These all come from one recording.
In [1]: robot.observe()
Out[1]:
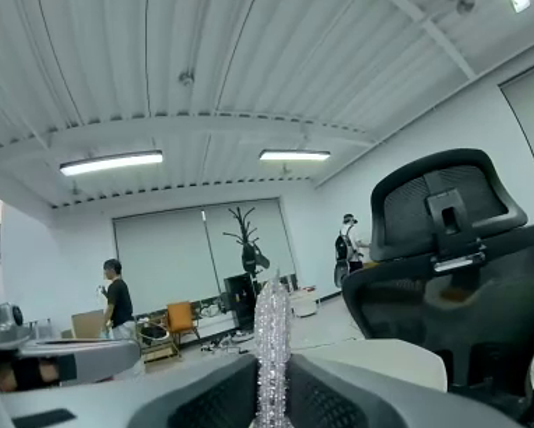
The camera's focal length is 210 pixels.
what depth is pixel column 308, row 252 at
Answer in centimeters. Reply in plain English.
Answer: Around 447 cm.
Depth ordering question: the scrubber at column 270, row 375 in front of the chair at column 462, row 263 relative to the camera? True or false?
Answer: True.
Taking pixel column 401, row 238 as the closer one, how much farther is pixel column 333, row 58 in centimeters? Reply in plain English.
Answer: About 150 cm further away.
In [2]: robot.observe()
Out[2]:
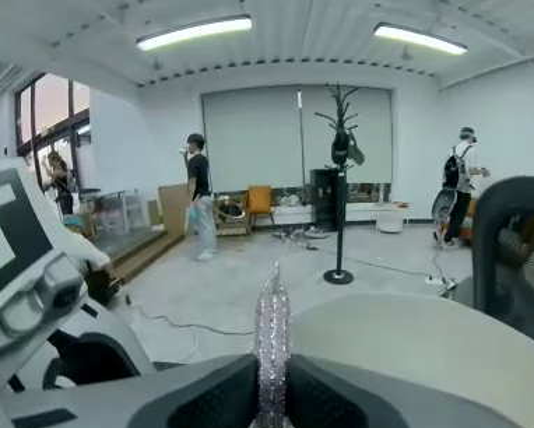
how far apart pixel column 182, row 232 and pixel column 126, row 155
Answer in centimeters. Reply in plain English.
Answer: Just about 185 cm.
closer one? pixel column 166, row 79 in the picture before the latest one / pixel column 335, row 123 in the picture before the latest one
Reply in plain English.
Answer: Pixel column 166, row 79 in the picture before the latest one is in front.
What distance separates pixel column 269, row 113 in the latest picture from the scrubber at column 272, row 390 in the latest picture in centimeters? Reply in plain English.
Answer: About 403 cm.
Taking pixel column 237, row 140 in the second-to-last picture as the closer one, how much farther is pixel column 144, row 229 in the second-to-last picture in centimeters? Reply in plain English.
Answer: Close to 64 cm.
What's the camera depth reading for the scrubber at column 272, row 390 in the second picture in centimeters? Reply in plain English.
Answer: The camera is 8 cm from the scrubber at column 272, row 390 in the second picture.
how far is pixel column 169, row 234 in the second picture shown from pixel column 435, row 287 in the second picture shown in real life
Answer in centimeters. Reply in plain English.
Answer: Estimated: 401 cm.
